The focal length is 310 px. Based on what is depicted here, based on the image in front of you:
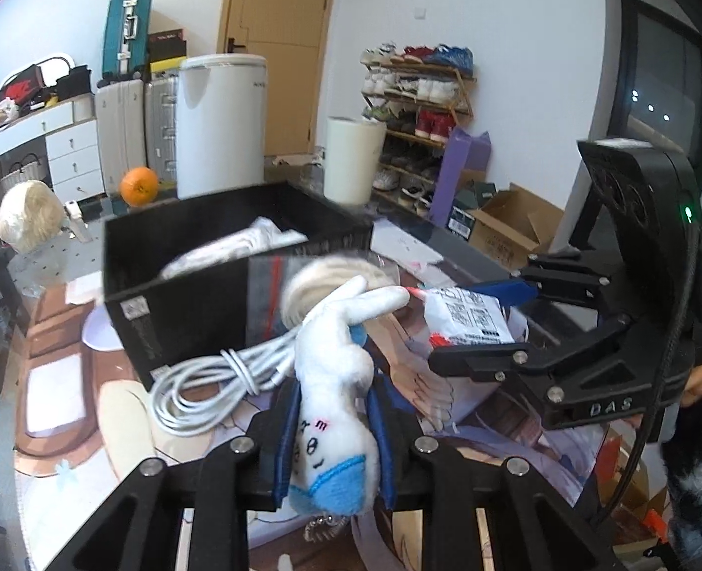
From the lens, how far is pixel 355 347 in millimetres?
112

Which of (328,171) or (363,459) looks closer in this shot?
(363,459)

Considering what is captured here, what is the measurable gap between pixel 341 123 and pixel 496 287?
298mm

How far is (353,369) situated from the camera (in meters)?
0.104

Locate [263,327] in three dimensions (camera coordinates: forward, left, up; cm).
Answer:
(18.4, 5.5, -2.6)

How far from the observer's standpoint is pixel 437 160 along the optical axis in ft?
5.125

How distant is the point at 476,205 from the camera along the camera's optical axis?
4.360 ft

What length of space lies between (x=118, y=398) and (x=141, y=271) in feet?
0.380

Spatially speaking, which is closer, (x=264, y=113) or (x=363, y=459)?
(x=363, y=459)

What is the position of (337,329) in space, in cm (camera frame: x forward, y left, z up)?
(12.0, 0.5, -1.7)

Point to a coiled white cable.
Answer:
(218, 380)

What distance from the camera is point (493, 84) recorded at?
124.6 cm

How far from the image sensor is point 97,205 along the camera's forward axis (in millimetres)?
381

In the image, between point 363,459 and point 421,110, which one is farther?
point 421,110

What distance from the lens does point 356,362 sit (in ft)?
0.346

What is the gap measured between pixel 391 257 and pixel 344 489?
0.910 feet

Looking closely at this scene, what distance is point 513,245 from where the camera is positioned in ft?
3.822

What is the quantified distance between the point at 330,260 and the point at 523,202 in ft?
4.849
